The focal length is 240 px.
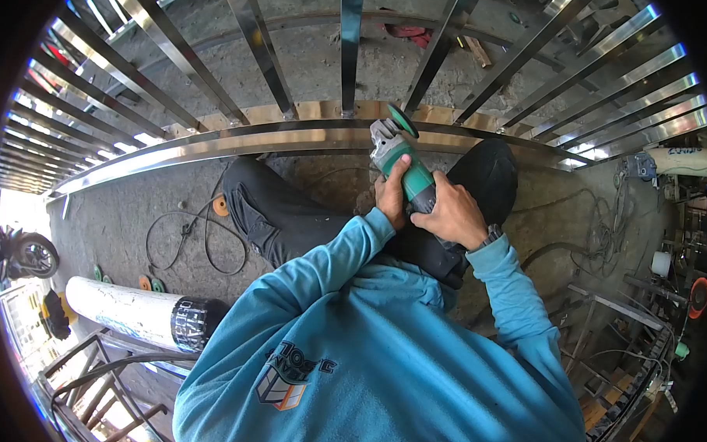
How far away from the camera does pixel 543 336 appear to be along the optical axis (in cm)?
22.7

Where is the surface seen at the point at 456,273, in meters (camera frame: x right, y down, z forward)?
(0.211, 0.107, 0.455)

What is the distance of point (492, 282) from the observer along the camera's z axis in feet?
1.044

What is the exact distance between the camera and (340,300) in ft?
1.327

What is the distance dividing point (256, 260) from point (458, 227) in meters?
0.676

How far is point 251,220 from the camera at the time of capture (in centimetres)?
50.6

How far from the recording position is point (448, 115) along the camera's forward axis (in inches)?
19.00

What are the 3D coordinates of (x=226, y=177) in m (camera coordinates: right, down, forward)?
(-0.343, -0.120, 0.576)

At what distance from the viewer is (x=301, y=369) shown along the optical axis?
0.221m

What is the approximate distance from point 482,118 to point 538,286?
751 mm

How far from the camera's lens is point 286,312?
0.327m

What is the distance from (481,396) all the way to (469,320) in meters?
0.726

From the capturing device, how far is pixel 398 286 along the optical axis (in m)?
0.420

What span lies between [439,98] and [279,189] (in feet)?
2.129

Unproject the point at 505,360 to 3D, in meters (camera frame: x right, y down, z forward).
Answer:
(0.184, 0.169, 0.212)

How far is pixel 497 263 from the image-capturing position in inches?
11.73

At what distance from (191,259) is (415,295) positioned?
814 mm
